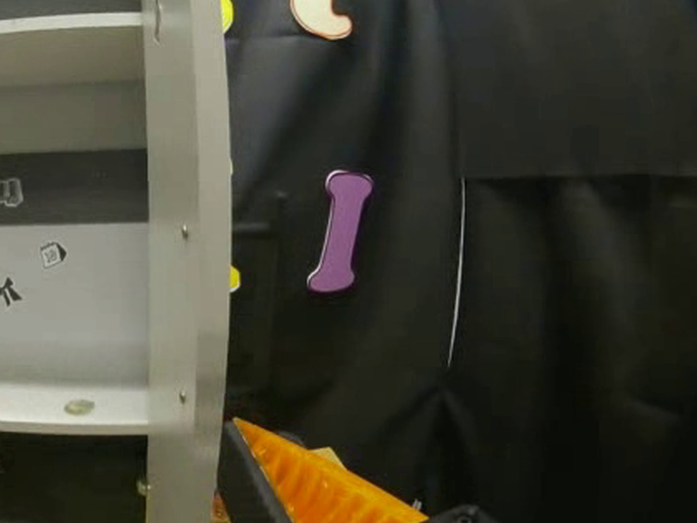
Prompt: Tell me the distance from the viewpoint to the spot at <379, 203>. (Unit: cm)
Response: Looks like 112.9 cm.

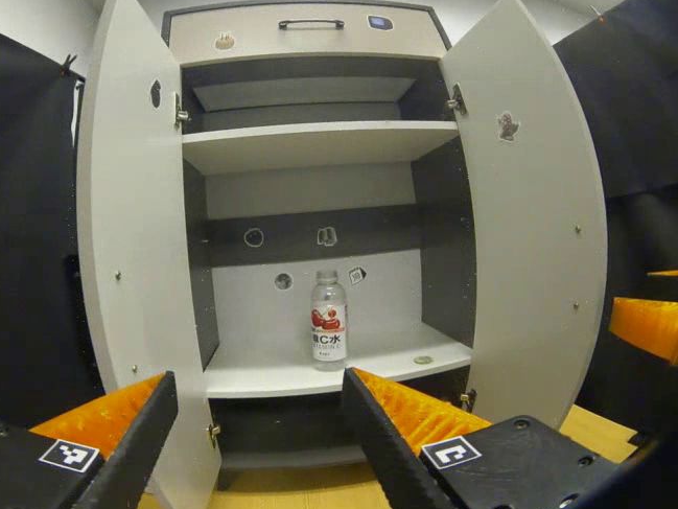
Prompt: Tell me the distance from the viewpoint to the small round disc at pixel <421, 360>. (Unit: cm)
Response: Looks like 56.3 cm.

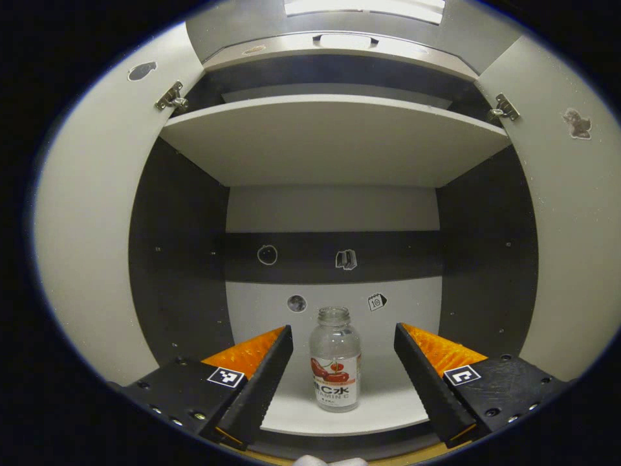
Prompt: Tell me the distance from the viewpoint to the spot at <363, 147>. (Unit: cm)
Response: Looks like 26.4 cm.

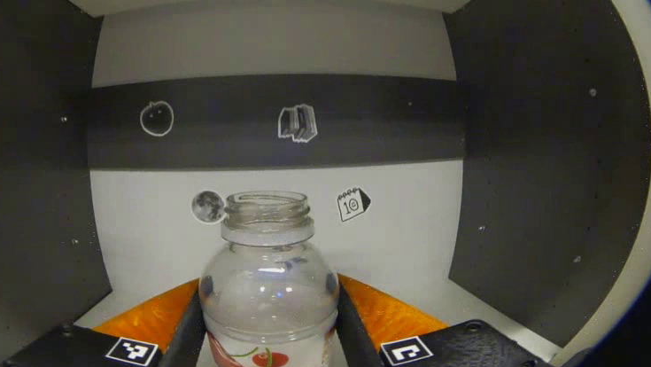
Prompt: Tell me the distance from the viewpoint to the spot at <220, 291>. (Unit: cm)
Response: Looks like 9.9 cm.

